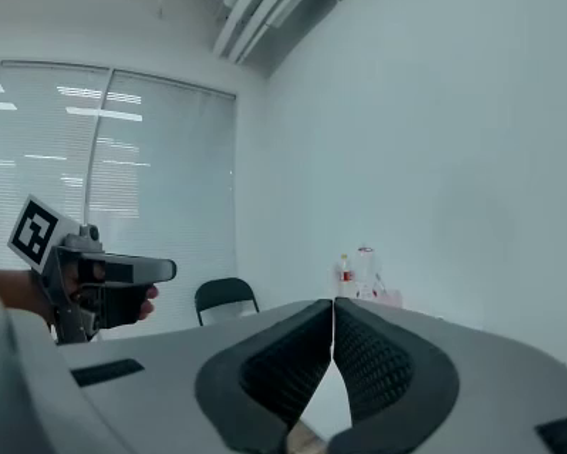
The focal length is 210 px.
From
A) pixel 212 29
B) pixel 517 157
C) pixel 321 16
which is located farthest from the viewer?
pixel 212 29

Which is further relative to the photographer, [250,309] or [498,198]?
[250,309]

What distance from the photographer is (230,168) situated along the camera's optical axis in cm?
186.0

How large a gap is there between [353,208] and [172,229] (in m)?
1.36

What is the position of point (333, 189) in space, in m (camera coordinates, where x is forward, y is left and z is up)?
(1.137, -0.268, 0.200)

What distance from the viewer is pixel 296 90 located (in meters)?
1.44

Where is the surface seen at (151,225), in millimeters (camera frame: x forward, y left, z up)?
(1584, 996, -12)

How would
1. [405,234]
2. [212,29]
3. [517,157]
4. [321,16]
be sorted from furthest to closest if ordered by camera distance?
[212,29], [321,16], [405,234], [517,157]

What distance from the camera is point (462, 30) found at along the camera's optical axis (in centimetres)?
42.4

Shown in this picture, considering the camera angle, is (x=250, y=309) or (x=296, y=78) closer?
(x=296, y=78)

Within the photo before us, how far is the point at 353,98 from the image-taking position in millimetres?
966

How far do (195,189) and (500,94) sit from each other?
6.400 ft

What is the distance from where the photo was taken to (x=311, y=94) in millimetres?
1279

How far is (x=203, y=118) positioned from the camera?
1.74 m

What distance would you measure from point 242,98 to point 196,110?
1.467 feet

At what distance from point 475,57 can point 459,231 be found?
2.163 ft

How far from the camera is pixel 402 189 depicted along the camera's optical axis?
2.525ft

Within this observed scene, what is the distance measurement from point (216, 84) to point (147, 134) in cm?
76.6

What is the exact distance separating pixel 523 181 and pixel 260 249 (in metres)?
1.84

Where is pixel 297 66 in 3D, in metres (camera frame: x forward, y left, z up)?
(1.430, -0.055, 1.263)

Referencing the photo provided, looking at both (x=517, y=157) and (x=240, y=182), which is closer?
(x=517, y=157)

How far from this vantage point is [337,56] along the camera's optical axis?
1.04 metres

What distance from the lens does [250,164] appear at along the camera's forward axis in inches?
75.36
